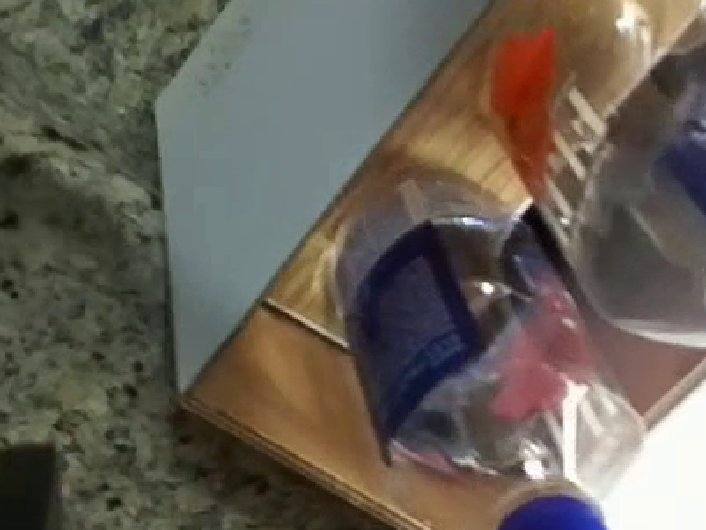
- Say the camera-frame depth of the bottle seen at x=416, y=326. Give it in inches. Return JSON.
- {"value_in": 15.0}
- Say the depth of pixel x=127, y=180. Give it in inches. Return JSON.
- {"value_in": 20.1}
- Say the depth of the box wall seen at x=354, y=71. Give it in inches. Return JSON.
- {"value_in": 15.7}
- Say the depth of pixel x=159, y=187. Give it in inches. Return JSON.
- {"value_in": 20.8}
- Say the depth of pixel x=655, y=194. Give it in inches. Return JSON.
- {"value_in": 13.2}
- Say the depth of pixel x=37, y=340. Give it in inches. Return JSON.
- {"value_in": 20.6}
